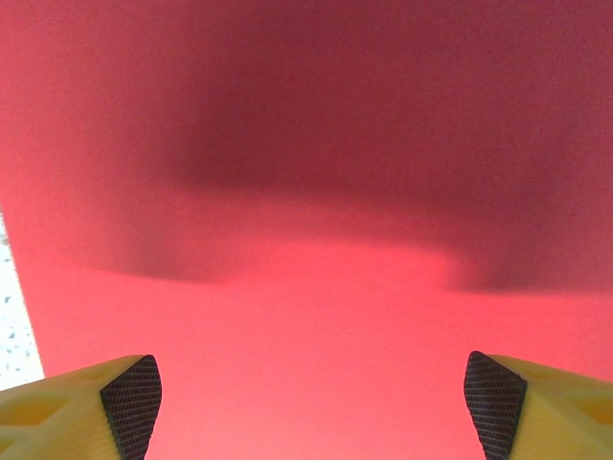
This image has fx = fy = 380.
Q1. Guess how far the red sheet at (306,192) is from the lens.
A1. Around 10.3 cm.

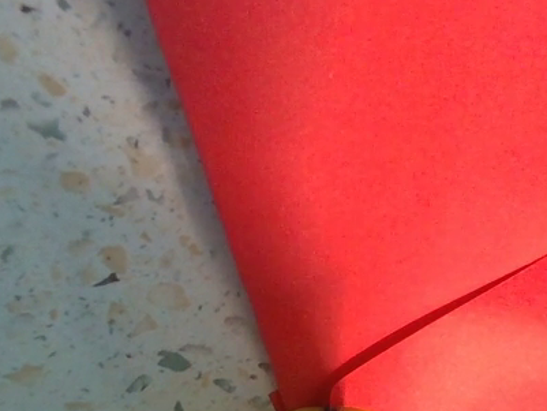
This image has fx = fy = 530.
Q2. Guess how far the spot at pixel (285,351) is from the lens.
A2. Around 8.4 cm.

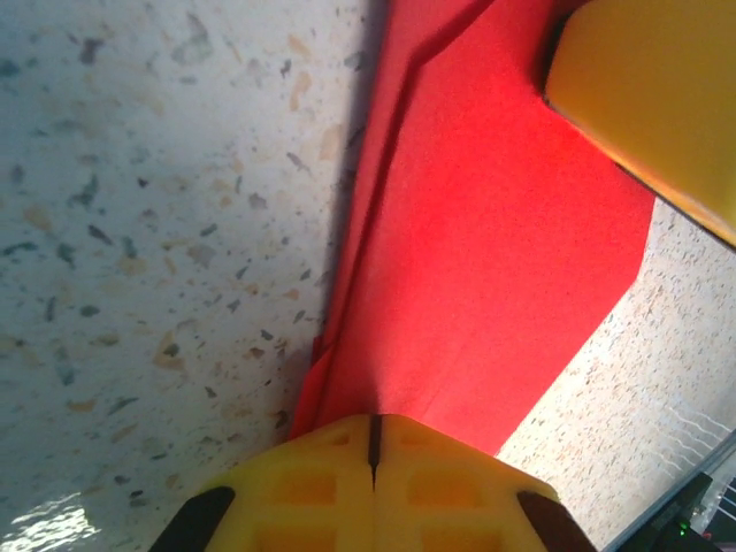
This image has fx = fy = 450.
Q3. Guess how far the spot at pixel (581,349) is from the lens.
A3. Around 14.3 cm.

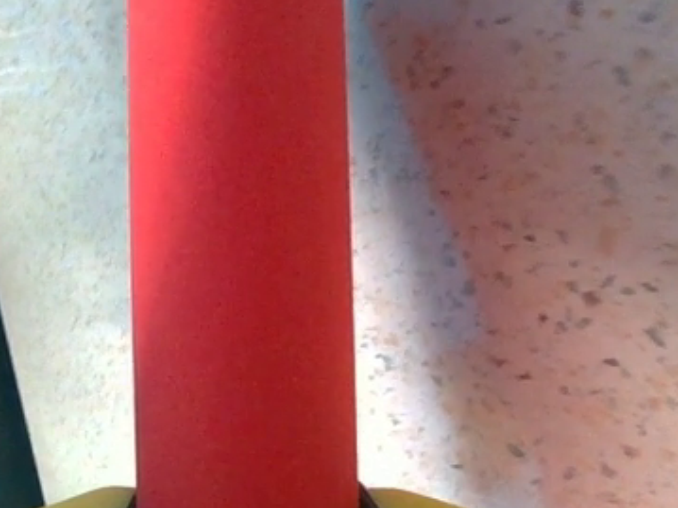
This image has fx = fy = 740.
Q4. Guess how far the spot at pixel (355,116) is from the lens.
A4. Around 18.0 cm.

